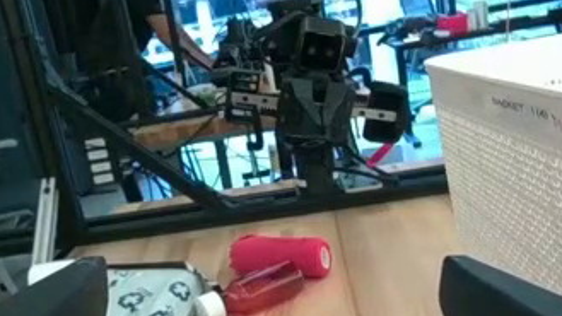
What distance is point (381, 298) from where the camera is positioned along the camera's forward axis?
510 mm

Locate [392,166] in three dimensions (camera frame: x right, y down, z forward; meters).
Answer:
(0.157, 0.013, 0.812)

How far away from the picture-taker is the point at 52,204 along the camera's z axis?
2.406 feet

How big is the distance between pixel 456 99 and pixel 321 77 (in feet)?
1.113

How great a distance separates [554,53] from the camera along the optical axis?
1.128ft

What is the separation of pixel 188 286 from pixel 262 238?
10.5 cm

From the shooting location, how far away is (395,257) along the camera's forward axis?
59.2 cm

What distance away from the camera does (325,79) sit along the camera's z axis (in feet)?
1.941

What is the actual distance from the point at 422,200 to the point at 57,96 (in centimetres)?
50.5

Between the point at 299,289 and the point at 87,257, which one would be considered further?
the point at 87,257

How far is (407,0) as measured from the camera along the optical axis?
4632mm

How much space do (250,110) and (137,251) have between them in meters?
0.270

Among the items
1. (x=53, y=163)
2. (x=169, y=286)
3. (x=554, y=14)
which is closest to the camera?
(x=169, y=286)

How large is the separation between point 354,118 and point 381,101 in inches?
1.80

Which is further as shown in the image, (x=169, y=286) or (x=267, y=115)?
(x=267, y=115)

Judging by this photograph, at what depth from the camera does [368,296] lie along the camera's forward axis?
51.7cm

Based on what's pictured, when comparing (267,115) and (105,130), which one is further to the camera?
(105,130)

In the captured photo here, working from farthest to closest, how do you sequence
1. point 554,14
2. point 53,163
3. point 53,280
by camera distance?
1. point 554,14
2. point 53,163
3. point 53,280

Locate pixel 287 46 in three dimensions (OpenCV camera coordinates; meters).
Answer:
(0.006, -0.118, 0.609)

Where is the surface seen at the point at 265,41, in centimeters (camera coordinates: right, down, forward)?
(-1.8, -12.5, 61.4)

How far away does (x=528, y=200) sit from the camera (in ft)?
0.705

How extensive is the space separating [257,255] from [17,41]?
423 mm

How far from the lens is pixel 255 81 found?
587 millimetres
